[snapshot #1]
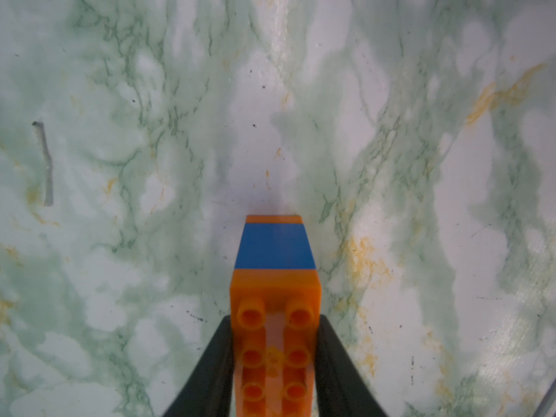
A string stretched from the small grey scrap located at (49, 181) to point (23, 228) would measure 1.3 inches.
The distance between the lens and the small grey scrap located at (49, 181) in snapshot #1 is 4.5 inches.
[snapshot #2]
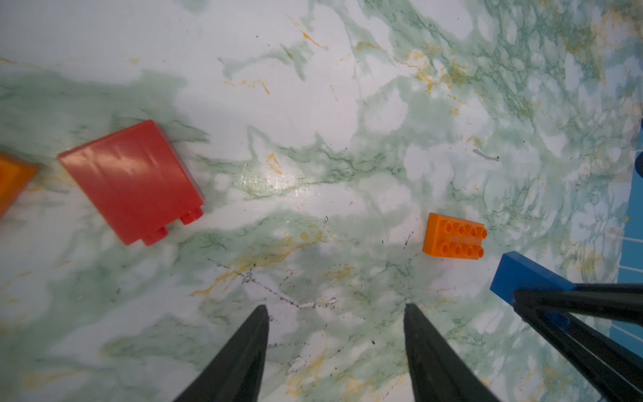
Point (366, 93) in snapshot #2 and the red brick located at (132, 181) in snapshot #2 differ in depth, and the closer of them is the red brick located at (132, 181) in snapshot #2.
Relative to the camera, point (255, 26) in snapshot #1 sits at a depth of 4.0 inches.
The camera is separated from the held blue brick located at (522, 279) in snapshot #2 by 6.3 inches.
